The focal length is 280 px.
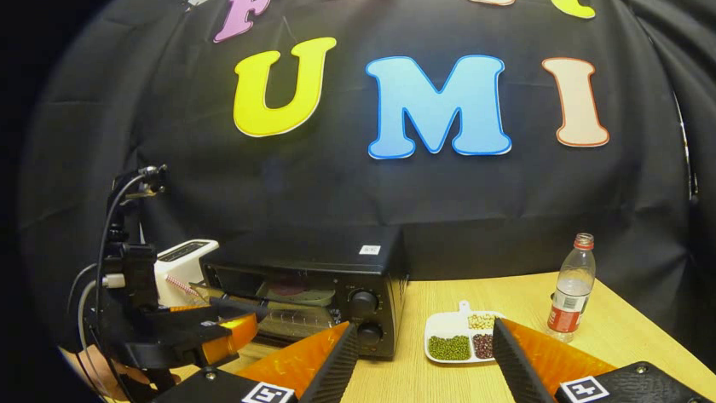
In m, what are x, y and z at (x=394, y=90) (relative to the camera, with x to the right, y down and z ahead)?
(0.079, -0.317, 0.636)

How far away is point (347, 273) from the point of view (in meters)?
0.373

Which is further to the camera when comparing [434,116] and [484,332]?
[434,116]

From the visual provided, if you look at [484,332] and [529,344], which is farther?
[484,332]

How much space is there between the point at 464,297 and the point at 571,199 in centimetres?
41.4

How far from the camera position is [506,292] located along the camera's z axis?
0.555 metres

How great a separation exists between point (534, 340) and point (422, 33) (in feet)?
2.586

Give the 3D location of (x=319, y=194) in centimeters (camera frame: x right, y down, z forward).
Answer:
(-10.4, -2.1, 72.3)

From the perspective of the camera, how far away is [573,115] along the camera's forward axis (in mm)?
528

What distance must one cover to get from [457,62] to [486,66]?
3.02 inches

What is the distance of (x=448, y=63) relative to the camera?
0.599 metres

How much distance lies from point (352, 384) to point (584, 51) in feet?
3.521

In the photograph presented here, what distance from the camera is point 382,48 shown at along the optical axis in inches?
25.05

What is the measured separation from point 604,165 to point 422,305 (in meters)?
0.661

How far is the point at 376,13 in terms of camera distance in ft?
2.061

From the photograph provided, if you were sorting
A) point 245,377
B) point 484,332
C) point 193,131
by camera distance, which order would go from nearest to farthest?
point 245,377 → point 484,332 → point 193,131

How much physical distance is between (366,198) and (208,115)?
0.634m

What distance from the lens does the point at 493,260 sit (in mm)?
636

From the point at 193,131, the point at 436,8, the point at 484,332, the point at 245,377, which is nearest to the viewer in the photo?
the point at 245,377

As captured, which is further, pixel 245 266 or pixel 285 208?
pixel 285 208

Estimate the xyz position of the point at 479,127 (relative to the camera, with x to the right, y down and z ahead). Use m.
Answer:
(0.287, -0.211, 0.597)

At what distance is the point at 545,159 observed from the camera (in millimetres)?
569

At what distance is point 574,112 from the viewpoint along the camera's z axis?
52.5 cm
